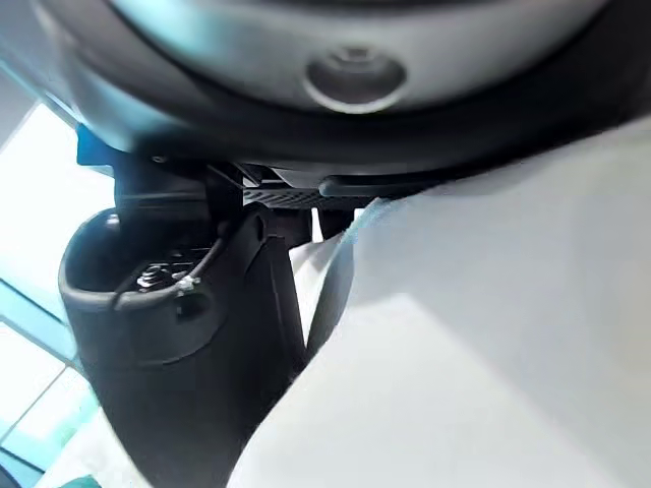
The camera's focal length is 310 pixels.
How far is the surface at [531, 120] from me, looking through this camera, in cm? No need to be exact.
5 centimeters

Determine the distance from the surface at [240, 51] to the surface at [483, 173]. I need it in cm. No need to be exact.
5 centimeters

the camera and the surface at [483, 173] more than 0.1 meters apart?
no

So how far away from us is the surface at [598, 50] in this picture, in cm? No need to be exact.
4 centimeters

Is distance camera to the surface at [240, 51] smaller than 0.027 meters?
no

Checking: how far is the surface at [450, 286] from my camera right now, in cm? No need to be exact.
5 centimeters

